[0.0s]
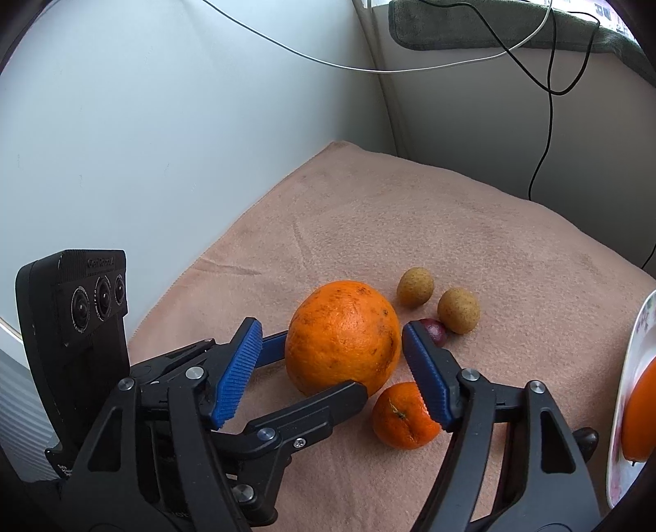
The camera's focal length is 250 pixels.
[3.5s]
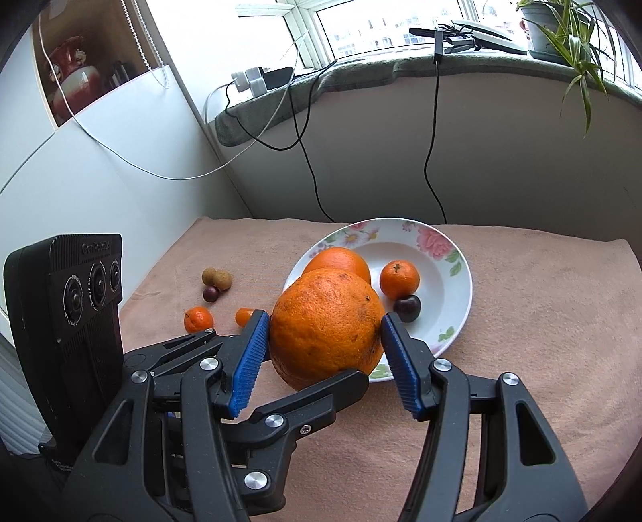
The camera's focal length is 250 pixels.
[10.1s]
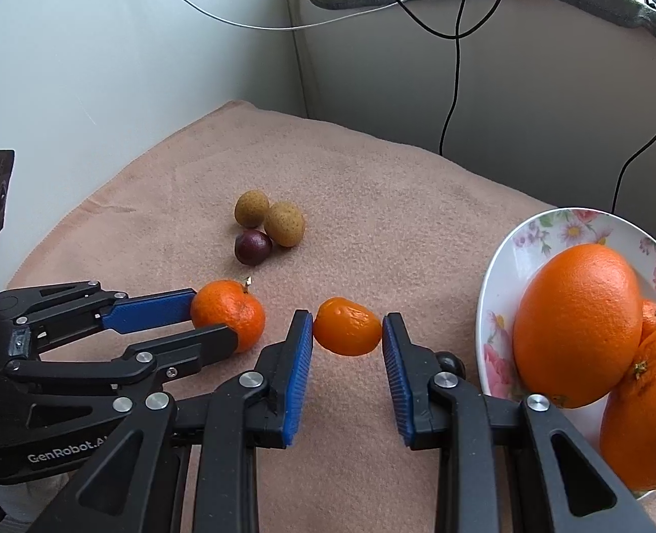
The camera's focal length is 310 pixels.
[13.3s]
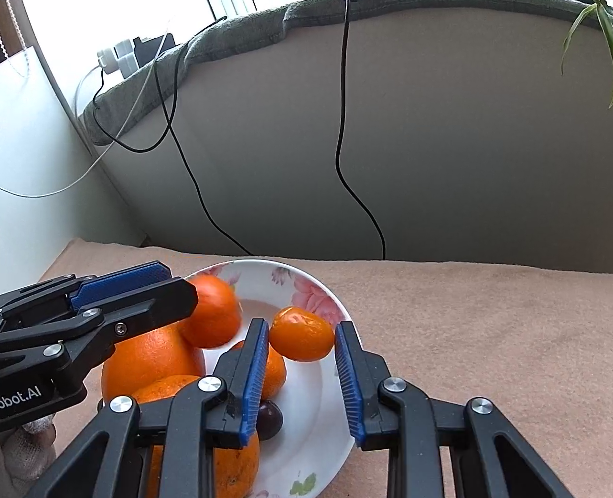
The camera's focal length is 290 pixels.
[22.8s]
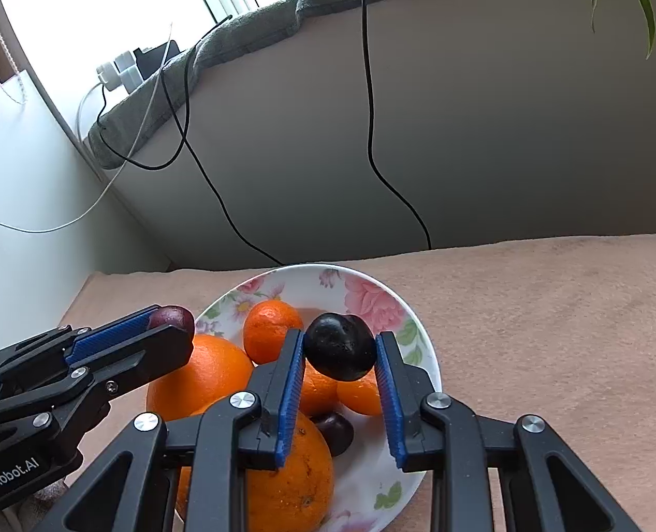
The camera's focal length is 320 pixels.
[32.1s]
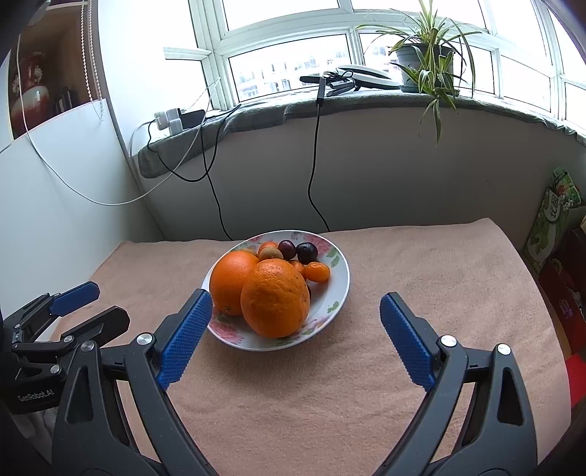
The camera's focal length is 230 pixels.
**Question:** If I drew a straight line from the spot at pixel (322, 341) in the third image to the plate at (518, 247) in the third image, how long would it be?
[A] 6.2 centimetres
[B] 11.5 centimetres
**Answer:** [B] 11.5 centimetres

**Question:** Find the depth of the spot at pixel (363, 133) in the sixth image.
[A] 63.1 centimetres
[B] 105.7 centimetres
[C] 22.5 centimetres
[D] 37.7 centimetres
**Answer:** [D] 37.7 centimetres

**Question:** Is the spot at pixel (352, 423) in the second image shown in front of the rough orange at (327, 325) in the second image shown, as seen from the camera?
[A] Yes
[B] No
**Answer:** [B] No

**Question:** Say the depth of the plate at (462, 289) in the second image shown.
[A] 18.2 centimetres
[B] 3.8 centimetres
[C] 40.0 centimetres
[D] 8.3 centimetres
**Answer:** [A] 18.2 centimetres

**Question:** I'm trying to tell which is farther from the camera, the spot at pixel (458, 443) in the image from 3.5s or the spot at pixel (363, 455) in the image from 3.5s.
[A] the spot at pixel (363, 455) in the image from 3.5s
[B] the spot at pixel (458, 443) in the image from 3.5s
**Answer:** [A] the spot at pixel (363, 455) in the image from 3.5s

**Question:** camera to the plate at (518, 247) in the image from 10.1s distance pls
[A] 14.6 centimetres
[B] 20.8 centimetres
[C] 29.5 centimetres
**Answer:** [A] 14.6 centimetres

